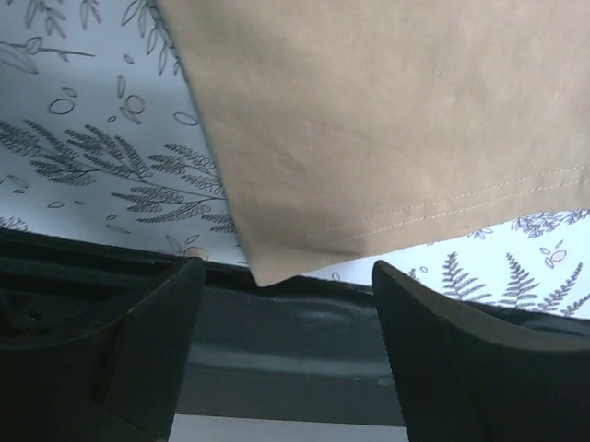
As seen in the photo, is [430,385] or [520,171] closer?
[430,385]

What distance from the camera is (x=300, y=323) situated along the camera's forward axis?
19.2cm

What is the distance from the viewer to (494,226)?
161 mm

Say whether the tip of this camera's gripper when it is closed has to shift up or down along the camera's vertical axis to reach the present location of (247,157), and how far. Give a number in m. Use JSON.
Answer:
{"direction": "up", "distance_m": 0.042}

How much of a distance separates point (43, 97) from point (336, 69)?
0.09 metres

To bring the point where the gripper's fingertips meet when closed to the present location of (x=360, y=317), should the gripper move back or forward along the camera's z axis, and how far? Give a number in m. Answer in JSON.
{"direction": "forward", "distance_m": 0.045}

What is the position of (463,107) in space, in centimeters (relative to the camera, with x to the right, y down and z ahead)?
(6.2, -4.1, 12.7)

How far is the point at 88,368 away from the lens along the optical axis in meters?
0.07

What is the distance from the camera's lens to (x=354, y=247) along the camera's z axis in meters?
0.16

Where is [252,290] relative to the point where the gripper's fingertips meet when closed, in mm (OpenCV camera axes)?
(-16, 14, 26)

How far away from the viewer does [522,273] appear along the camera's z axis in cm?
18.1

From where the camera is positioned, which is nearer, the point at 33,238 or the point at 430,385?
the point at 430,385

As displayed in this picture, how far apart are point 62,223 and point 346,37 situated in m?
0.13

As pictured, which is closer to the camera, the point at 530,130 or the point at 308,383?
the point at 530,130

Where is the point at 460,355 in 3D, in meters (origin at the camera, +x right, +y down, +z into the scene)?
(0.035, 0.027, 0.073)

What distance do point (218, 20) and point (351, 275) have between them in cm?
11.9

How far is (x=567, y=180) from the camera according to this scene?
0.15m

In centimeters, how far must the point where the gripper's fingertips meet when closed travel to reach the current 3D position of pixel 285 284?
2.8

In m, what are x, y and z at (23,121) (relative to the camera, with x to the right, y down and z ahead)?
(-0.087, -0.034, 0.118)

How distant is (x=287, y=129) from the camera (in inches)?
4.98

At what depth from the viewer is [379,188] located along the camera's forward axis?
0.14 meters

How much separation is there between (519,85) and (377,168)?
5.5 centimetres

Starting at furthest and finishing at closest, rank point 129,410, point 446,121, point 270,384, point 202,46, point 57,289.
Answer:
point 270,384 > point 57,289 > point 446,121 > point 202,46 > point 129,410

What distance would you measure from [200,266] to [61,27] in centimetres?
9.4

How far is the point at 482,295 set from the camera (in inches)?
7.44

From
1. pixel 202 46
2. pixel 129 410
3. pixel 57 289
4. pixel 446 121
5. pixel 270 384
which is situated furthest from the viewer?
pixel 270 384
